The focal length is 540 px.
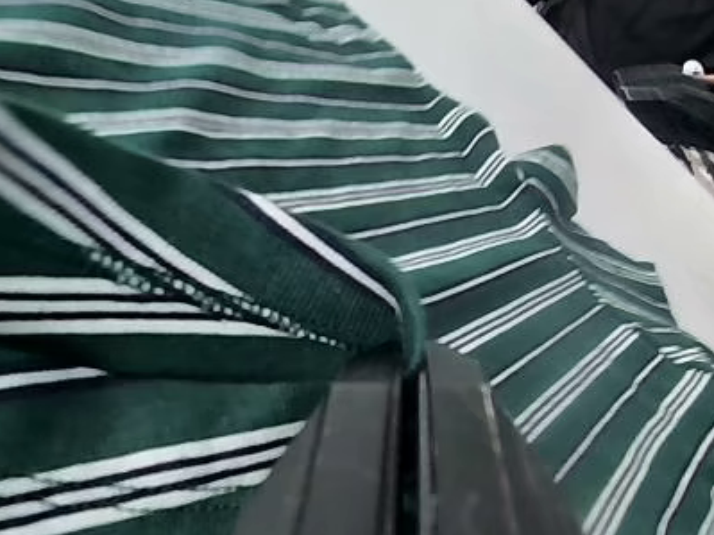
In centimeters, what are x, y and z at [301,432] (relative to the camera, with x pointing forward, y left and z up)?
(6.2, 0.6, -1.9)

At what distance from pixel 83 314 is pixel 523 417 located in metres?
0.113

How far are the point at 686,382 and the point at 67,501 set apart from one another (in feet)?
0.823

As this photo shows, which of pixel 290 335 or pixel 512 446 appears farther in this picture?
pixel 290 335

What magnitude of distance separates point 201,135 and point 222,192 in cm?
10.6

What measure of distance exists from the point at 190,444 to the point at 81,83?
0.465 ft

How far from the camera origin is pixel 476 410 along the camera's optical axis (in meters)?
0.066

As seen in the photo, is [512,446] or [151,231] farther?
[151,231]

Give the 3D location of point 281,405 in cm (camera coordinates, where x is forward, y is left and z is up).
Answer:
(9.1, 1.3, -2.3)

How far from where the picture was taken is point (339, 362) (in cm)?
9.7

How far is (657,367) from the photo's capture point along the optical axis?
22.8 centimetres

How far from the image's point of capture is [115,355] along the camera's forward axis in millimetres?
82

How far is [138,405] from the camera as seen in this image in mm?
79

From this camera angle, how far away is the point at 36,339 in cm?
7.9

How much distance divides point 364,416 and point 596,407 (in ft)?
0.445

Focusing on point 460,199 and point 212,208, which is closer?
point 212,208

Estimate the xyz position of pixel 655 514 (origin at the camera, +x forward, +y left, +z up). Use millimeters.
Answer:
(173, -101, -84)

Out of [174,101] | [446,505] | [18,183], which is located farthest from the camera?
[174,101]

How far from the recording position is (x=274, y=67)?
0.249m

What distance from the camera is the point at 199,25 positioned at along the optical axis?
0.237 meters

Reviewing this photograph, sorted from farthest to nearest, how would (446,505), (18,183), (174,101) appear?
(174,101), (18,183), (446,505)

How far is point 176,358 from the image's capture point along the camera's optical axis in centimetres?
8.6
